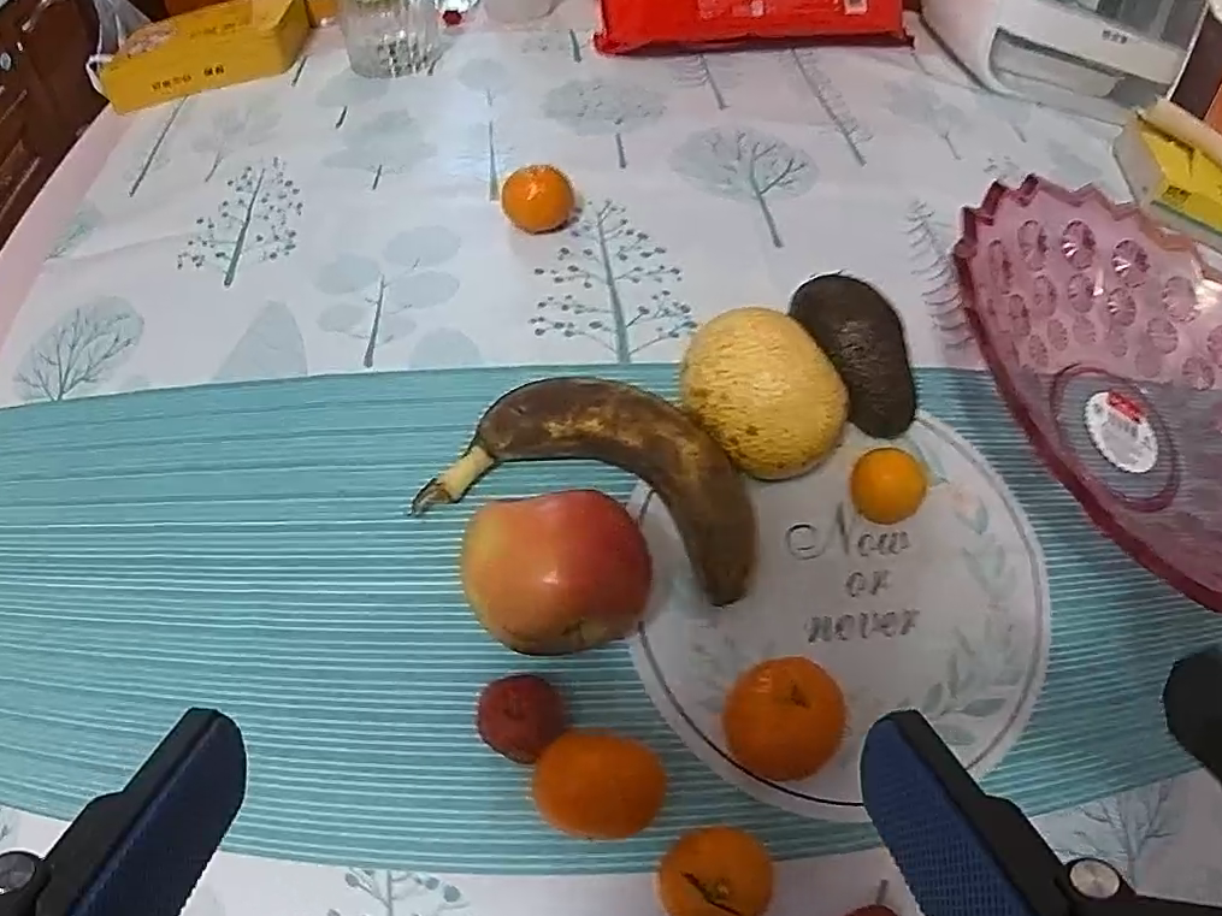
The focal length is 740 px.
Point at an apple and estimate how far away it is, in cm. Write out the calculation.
Location: (552, 568)
Endpoints: (462, 586), (651, 560)
Size in pixels = √((651 - 462)² + (586 - 560)²) = 191 px
Real size ≈ 6.7 cm
Distance from the camera = focal length · real size / size in pixels = 740 · 6.7 / 191 = 26.0 cm
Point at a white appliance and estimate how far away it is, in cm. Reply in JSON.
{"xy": [1080, 10], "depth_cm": 39.0}
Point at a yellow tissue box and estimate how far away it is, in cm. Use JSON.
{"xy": [231, 42], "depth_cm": 50.1}
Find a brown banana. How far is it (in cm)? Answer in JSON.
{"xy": [559, 417], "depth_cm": 31.1}
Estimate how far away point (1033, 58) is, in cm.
45.6
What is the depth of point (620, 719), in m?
0.276
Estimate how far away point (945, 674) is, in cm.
27.5
